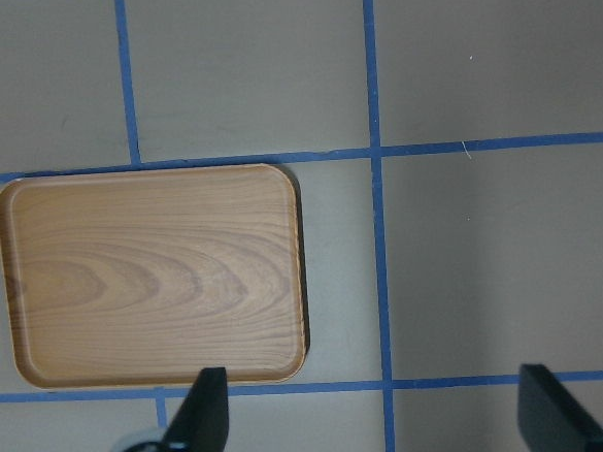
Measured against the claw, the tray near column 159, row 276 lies left.
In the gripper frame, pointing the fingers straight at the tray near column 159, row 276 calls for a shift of 19.6 cm to the left and 5.3 cm down.
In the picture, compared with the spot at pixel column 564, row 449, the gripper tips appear higher.
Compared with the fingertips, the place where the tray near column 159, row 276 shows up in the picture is higher.
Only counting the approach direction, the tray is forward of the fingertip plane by 33.3 cm.
